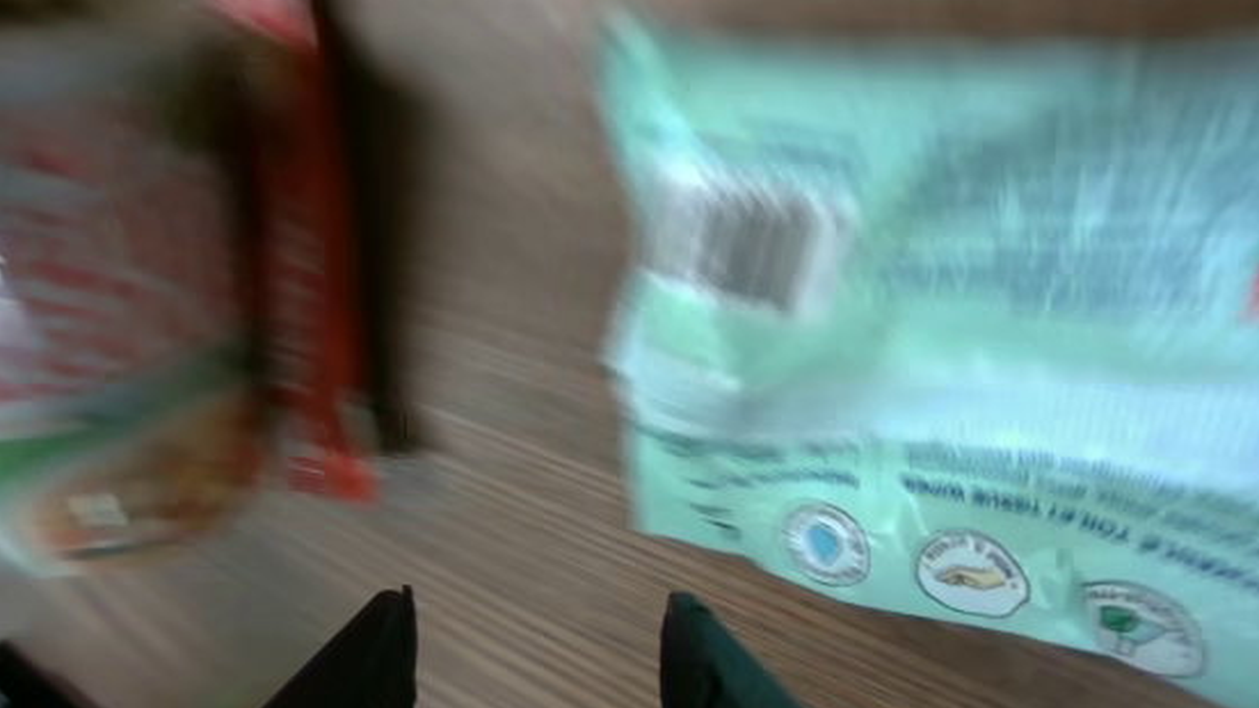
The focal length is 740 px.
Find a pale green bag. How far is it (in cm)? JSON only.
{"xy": [942, 348], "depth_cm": 10.8}
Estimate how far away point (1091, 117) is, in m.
0.092
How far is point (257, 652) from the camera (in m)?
0.264
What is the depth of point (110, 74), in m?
0.121
